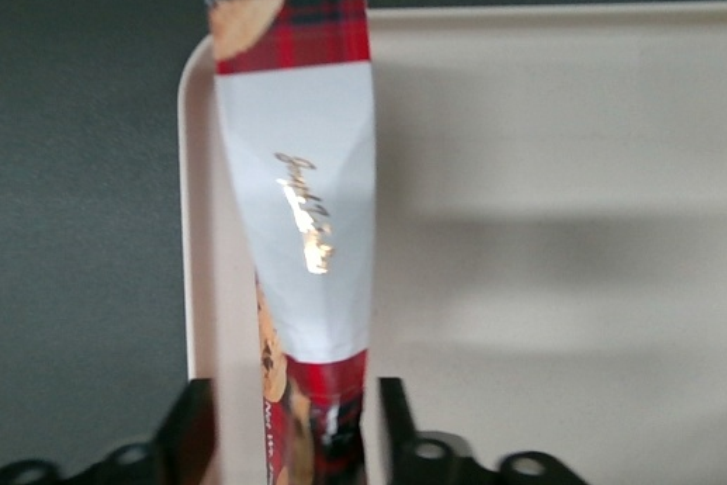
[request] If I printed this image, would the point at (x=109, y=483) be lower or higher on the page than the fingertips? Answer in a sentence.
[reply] The point at (x=109, y=483) is lower in the image.
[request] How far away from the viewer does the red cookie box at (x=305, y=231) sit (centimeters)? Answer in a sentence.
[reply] Looking through the camera, the red cookie box at (x=305, y=231) is about 13.0 cm away.
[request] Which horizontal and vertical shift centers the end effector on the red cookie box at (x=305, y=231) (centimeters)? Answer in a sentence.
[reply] To aim the arm at the red cookie box at (x=305, y=231), jog it 0.6 cm to the right and 5.5 cm up.
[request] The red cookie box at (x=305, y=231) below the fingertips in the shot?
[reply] No.
